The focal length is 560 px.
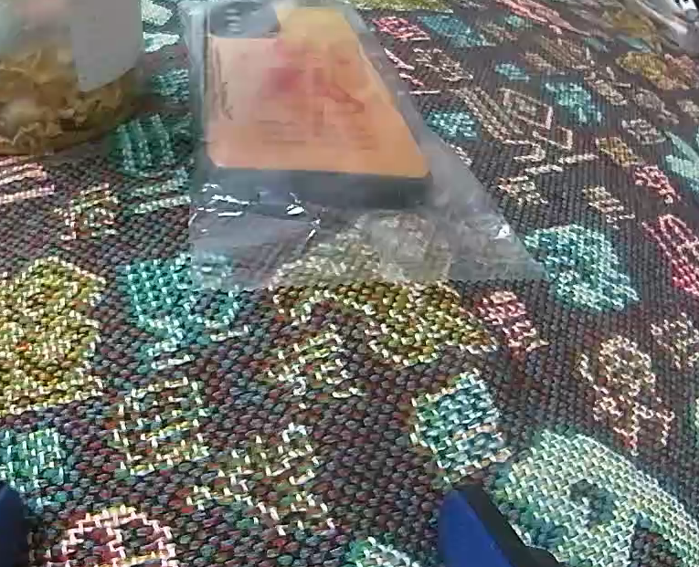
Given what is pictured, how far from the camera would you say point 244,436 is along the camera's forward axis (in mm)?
120

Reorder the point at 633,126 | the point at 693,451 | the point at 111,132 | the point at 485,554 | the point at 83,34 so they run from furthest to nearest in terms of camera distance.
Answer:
the point at 633,126
the point at 111,132
the point at 83,34
the point at 693,451
the point at 485,554

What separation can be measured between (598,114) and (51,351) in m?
0.274

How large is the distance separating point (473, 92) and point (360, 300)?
0.501 feet

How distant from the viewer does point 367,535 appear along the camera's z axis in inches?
4.27

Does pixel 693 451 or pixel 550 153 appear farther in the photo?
pixel 550 153

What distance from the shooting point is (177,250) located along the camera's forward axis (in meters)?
0.157

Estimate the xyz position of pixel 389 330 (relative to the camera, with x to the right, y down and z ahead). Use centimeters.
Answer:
(1.0, 1.2, 14.5)

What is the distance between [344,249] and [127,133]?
0.095m

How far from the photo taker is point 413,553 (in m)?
0.107

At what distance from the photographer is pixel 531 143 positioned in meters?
0.233

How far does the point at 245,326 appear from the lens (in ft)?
0.460

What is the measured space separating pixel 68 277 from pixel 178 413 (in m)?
0.055

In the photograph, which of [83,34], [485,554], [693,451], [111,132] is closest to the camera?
[485,554]

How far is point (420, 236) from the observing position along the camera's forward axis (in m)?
0.175

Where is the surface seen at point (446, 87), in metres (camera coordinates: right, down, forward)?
(0.048, -0.092, 0.254)

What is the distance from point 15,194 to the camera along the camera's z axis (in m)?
0.161

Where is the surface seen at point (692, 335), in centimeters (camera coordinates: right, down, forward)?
(12.2, 1.4, 17.1)

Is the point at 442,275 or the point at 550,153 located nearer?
the point at 442,275

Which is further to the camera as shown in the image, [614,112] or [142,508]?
[614,112]

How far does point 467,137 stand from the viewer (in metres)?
0.225

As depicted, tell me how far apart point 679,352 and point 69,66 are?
0.225m
